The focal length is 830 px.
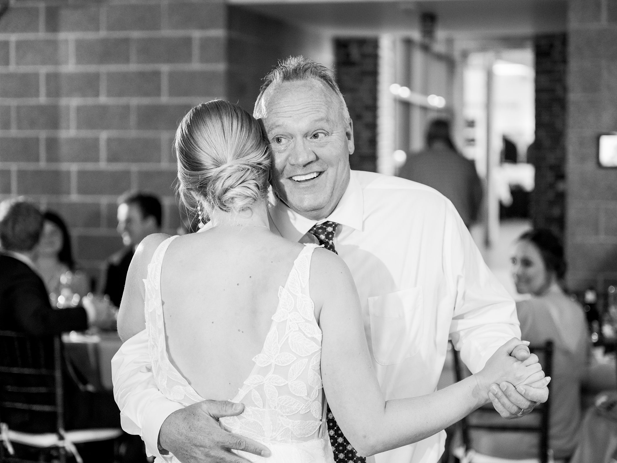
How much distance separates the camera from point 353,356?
1.38m

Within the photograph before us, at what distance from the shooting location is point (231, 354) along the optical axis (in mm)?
1416

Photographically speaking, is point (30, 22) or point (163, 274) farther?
point (30, 22)

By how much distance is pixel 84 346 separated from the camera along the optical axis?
3.81 m

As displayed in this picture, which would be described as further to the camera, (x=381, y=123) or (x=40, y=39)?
(x=381, y=123)

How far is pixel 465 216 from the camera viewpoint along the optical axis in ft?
19.2

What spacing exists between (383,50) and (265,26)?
239cm

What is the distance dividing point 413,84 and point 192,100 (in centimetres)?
540

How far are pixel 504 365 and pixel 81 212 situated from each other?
451 centimetres

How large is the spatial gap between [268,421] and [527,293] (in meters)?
2.51

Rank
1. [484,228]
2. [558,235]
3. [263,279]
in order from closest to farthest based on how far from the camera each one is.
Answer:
[263,279], [558,235], [484,228]

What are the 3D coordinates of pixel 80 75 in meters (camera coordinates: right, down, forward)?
(-1.51, -1.03, 5.47)

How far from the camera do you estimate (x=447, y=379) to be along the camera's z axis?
365 cm

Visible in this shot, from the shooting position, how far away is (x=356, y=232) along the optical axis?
72.9 inches

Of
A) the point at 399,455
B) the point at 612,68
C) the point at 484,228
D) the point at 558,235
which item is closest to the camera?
the point at 399,455

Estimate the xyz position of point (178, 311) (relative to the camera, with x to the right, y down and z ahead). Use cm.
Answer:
(-23, 14, 146)

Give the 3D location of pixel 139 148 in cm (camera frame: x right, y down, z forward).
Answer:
(-111, -54, 541)

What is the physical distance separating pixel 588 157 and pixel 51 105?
3478mm

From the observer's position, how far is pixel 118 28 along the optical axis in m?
5.39

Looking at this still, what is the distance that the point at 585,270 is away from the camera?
5069 millimetres

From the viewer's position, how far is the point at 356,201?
1.86 m

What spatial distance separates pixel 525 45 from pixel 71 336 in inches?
331

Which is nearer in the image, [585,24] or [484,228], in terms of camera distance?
[585,24]
